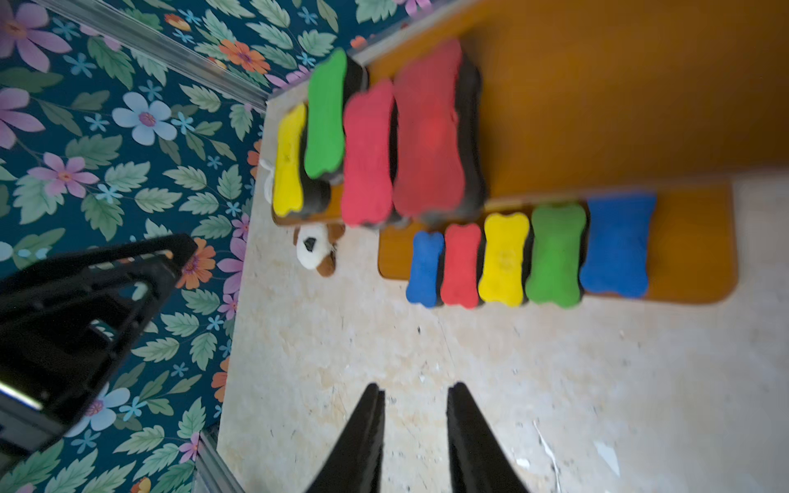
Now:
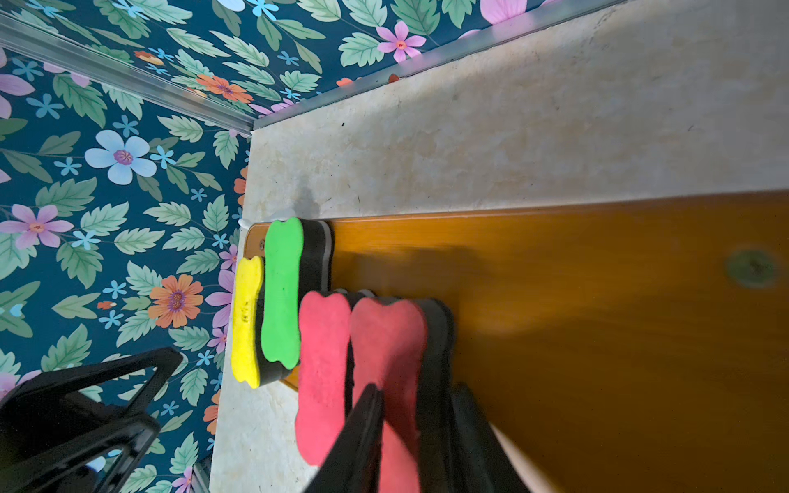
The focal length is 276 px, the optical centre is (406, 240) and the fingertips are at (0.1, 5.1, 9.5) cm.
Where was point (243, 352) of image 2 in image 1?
[287, 185]
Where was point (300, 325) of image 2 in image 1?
[344, 126]
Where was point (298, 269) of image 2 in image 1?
[342, 89]
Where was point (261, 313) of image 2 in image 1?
[304, 144]
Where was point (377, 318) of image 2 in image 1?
[418, 68]
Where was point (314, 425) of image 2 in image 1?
[361, 192]
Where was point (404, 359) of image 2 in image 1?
[444, 79]
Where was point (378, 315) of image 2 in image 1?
[420, 65]
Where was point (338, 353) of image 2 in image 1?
[382, 122]
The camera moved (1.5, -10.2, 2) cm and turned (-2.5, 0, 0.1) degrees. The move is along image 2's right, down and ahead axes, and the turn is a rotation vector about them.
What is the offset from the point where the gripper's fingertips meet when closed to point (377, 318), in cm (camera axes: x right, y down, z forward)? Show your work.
Same point in image 1: (418, 68)
Lens distortion: small
With the camera's turn undone = (418, 68) rotated by (2.5, 0, -0.1) degrees = (418, 51)
Shift in y = 51 - 318 = -267 px
Pixels from centre = 51 - 240 = -189 px
Depth = (focal length · move down - pixels from centre · move ahead) / shift = (276 · (-10.2) - (-189) · 2) / (-267) = (-2815.2 - (-378)) / (-267) = -2437.2 / (-267) = 9.1 cm
Right of the camera ≈ -1.0 cm
Down from the camera ≈ 2.4 cm
Offset = (right, down, depth) - fingertips = (-1.0, 2.4, 9.1) - (0.1, 5.1, 9.5) = (-1.1, -2.7, -0.4) cm
Between the fingers? no
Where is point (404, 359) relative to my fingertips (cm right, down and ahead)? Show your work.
Same point in image 1: (444, 79)
Lens distortion: small
With the camera's turn undone = (444, 79) rotated by (2.5, 0, -0.1) degrees = (445, 62)
Shift in y = 62 - 359 = -297 px
Pixels from centre = 62 - 240 = -178 px
Depth = (focal length · move down - pixels from centre · move ahead) / shift = (276 · (-10.2) - (-178) · 2) / (-297) = (-2815.2 - (-356)) / (-297) = -2459.2 / (-297) = 8.3 cm
Right of the camera ≈ 0.0 cm
Down from the camera ≈ 3.3 cm
Offset = (right, down, depth) - fingertips = (0.0, 3.3, 8.3) - (0.1, 5.1, 9.5) = (-0.1, -1.8, -1.2) cm
Between the fingers? no
